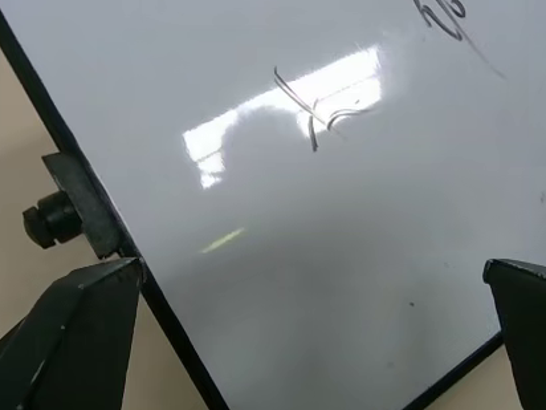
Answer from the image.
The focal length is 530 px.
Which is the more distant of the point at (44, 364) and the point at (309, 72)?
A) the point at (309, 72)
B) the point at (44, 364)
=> A
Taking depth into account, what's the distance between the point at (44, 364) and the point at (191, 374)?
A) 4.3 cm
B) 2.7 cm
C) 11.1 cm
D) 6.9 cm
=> D
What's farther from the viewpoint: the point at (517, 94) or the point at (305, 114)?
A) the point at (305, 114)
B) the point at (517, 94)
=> B
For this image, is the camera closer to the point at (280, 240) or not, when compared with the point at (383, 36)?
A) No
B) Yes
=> B
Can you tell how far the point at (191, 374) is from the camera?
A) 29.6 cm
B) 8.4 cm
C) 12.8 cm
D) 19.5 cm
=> C
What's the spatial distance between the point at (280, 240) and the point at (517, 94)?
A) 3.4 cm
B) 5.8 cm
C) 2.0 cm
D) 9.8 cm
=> D
